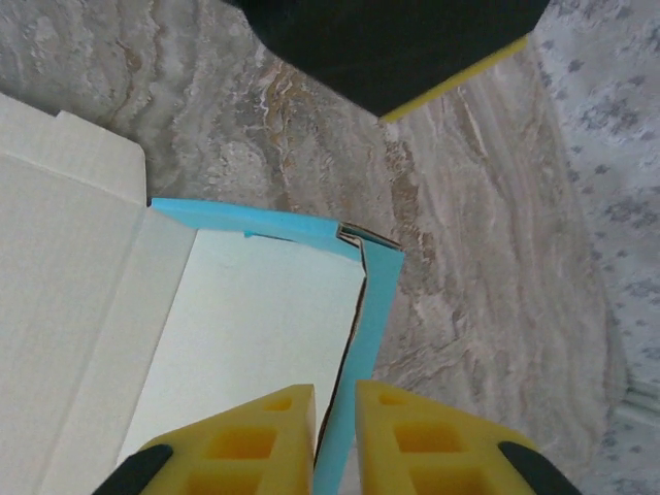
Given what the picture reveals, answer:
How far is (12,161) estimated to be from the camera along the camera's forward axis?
0.161 m

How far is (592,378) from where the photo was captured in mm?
484

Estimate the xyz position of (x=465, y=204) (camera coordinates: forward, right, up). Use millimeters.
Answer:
(331, 110, 36)

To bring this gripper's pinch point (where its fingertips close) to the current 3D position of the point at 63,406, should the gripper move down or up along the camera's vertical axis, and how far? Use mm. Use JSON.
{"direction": "down", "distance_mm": 34}

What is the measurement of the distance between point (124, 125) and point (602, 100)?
1.391 ft

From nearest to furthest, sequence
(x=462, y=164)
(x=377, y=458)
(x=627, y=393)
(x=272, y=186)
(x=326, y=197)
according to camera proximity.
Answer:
(x=377, y=458), (x=272, y=186), (x=326, y=197), (x=462, y=164), (x=627, y=393)

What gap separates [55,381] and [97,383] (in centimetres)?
1.6

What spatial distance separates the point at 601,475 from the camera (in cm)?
54.3

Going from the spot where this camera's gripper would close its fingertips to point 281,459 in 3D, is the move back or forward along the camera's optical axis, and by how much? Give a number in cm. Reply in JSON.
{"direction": "back", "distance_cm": 3.3}

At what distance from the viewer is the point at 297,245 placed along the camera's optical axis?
0.456ft

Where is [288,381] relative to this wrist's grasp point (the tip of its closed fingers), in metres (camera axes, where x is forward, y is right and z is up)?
(0.035, -0.015, -0.007)

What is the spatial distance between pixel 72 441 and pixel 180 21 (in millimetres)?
205

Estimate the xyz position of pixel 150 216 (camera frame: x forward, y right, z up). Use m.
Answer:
(0.190, -0.086, 0.015)

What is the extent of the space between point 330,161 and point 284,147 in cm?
3.3

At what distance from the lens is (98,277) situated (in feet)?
0.589

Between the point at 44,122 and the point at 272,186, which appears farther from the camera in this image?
the point at 272,186

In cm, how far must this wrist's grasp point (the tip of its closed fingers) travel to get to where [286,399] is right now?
1.6

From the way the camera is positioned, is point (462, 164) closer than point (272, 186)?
No

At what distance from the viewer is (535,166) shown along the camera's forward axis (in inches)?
15.23

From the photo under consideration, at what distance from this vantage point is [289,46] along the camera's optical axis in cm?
6.3

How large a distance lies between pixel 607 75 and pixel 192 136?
0.386 metres

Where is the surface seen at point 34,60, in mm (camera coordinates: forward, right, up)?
(169, -125, 79)

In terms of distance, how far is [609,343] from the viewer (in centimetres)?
51.0

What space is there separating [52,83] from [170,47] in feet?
0.183

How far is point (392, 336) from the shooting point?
0.964 feet

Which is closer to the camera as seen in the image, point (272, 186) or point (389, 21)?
point (389, 21)

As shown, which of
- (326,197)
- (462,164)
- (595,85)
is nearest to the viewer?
(326,197)
